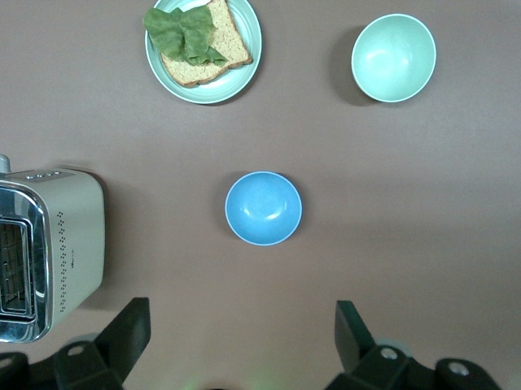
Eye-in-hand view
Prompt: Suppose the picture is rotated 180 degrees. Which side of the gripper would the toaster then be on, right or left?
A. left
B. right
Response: B

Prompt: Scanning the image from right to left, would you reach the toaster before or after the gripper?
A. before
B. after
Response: B

